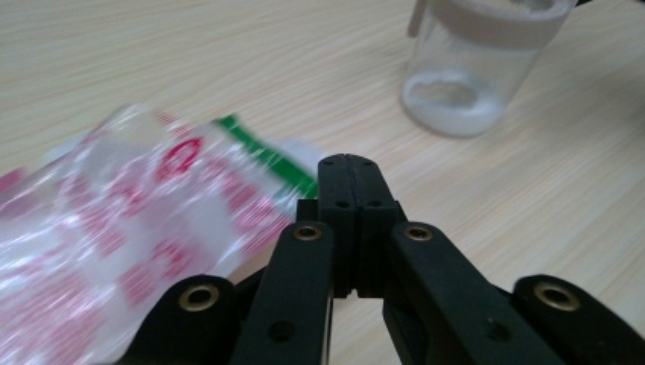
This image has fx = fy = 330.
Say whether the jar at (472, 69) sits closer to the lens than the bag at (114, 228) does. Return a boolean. False
